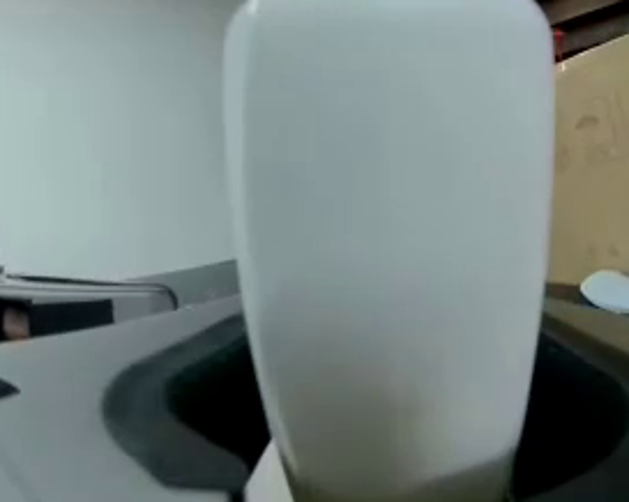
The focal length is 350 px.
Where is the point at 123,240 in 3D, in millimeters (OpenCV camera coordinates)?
(-1208, -8, 2225)

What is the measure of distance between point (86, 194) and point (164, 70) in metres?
0.957

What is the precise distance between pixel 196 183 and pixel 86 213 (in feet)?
2.382

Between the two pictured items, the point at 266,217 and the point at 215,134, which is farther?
the point at 215,134

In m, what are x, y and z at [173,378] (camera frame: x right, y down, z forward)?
(-0.028, 0.026, 0.072)

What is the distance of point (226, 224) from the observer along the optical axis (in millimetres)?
2520

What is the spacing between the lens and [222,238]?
252.2 cm

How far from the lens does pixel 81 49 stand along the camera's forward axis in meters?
1.878

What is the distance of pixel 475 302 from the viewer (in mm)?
55

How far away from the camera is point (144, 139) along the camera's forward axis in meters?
2.187

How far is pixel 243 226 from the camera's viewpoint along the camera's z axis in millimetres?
63

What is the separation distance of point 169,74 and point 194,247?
1.183 meters

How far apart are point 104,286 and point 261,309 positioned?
149 millimetres

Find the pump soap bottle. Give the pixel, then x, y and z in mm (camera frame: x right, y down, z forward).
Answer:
(390, 226), at (11, -3, 52)

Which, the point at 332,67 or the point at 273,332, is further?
the point at 273,332

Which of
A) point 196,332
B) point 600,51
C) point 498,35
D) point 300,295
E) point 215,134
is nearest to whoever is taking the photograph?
point 498,35

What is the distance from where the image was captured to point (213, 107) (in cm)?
235.2

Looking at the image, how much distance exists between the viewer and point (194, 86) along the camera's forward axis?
2.269 meters
